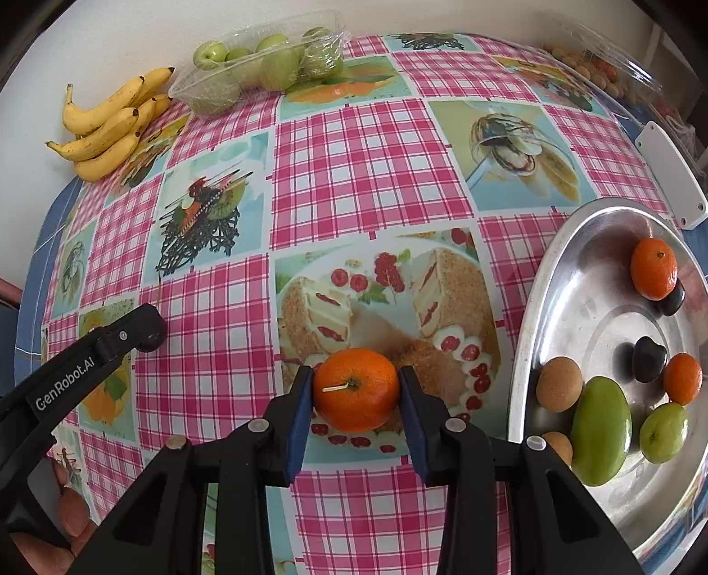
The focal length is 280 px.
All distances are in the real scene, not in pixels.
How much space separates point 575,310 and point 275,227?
0.186 m

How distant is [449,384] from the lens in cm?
12.1

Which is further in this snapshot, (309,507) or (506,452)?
(309,507)

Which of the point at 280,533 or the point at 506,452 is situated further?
the point at 280,533

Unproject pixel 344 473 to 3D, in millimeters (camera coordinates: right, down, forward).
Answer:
(-4, 92, 114)

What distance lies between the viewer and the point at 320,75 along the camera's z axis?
0.205m

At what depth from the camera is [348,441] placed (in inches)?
4.70

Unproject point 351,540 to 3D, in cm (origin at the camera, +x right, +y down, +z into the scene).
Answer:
(-0.1, 13.2, 9.9)

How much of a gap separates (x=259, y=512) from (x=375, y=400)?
0.063 metres

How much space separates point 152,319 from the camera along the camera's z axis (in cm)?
13.7

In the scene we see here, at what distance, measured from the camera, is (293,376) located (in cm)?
13.4

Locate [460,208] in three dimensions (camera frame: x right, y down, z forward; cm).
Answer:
(6.2, -4.7, 14.9)

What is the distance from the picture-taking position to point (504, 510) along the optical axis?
0.300ft

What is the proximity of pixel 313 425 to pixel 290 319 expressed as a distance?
0.057m

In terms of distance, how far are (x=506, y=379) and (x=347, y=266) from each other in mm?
102

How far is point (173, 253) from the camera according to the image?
0.176 m

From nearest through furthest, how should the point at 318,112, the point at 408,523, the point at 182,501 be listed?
the point at 182,501 → the point at 408,523 → the point at 318,112

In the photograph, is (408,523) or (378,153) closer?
(408,523)

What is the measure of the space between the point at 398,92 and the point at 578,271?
0.195 meters

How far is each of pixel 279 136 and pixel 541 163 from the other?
20.3 cm

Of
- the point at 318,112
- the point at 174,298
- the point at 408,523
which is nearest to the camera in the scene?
the point at 408,523

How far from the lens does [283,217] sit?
6.54 inches

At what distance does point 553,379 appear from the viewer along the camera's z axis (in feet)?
0.317
